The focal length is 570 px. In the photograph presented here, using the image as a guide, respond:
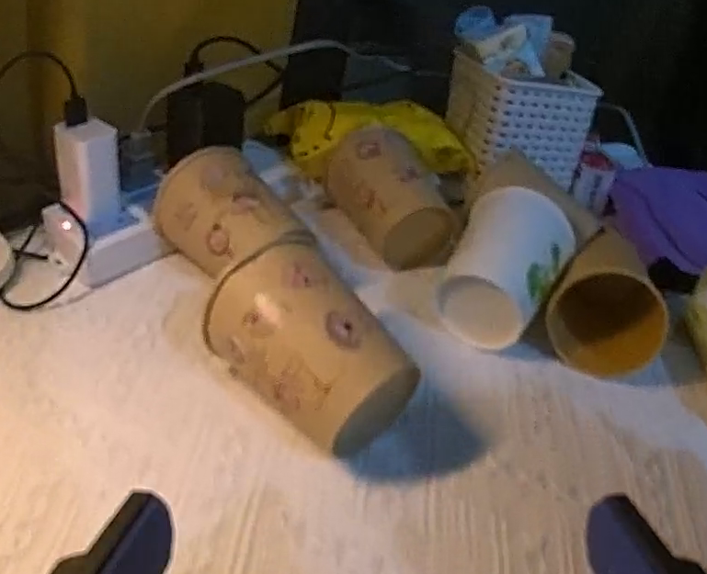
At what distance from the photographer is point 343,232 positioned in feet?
1.306

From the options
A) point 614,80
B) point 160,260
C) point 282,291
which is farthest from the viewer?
point 614,80

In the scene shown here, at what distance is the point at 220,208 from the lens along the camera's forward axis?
30.3 cm

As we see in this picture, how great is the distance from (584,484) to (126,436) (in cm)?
21.9

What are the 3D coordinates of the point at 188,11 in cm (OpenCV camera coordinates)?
(-11.0, -18.7, 33.5)

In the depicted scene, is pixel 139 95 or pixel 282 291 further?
pixel 139 95

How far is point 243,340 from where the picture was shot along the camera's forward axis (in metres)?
0.237

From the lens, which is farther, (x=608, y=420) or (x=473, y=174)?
(x=473, y=174)

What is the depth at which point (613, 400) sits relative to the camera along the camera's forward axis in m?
0.293

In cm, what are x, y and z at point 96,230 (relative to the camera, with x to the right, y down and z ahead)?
(-15.6, -3.8, 31.9)

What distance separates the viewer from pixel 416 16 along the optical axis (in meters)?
0.492

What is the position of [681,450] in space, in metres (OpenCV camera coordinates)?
(0.183, 0.087, 0.266)

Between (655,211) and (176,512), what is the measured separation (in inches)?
16.81

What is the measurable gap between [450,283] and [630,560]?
0.223 metres

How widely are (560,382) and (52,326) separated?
0.949 ft

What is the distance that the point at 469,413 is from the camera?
0.905 feet

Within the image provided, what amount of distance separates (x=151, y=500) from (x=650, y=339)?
28.4 cm

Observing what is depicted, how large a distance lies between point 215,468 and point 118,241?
16.0 centimetres

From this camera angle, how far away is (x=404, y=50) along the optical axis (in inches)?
19.80

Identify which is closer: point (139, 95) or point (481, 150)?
point (139, 95)

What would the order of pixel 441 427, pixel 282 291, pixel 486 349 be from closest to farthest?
pixel 282 291 < pixel 441 427 < pixel 486 349

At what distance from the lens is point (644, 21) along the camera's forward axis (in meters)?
0.727

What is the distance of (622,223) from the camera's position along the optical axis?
0.431 meters
